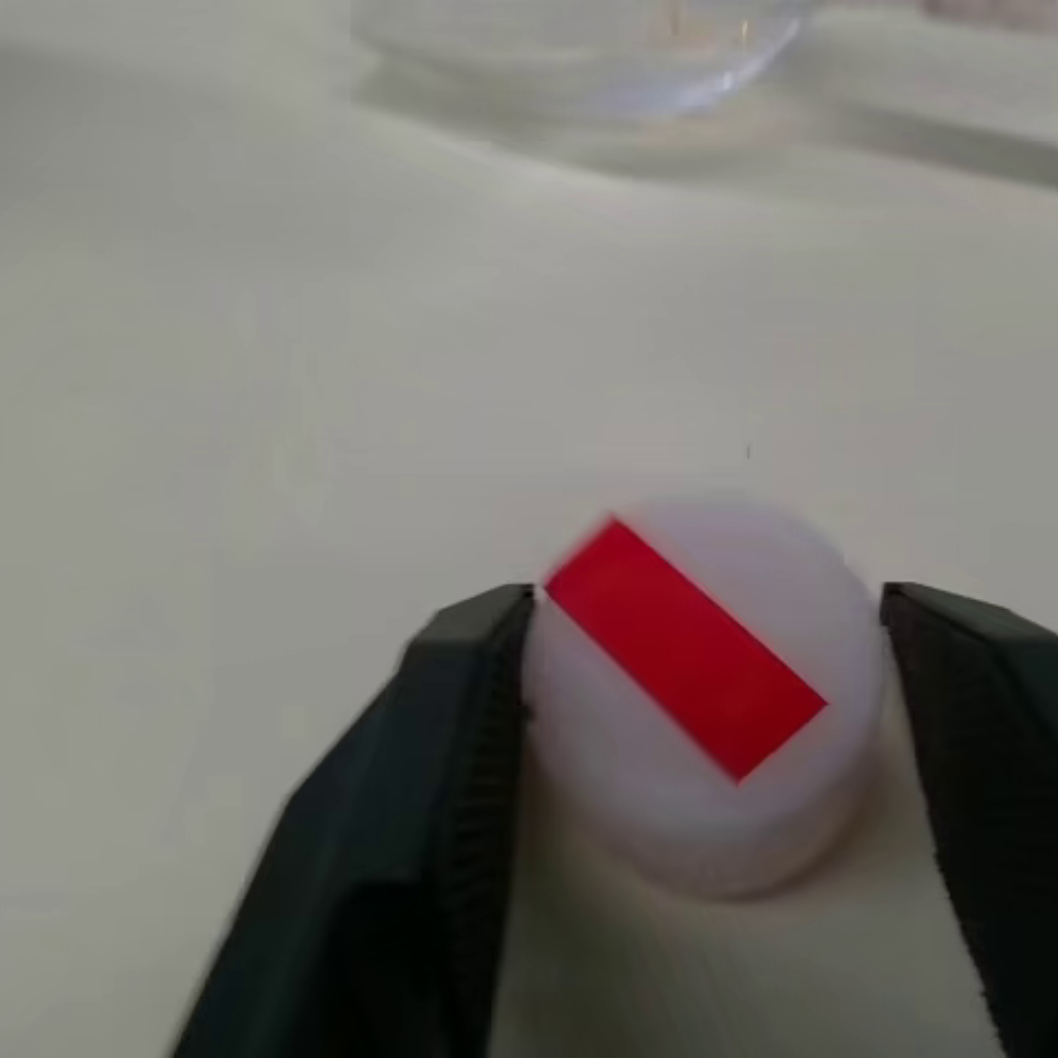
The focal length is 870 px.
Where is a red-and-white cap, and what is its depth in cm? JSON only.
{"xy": [697, 684], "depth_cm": 8.5}
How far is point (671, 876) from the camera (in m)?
0.085
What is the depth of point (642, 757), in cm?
8.4
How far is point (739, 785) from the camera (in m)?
0.083
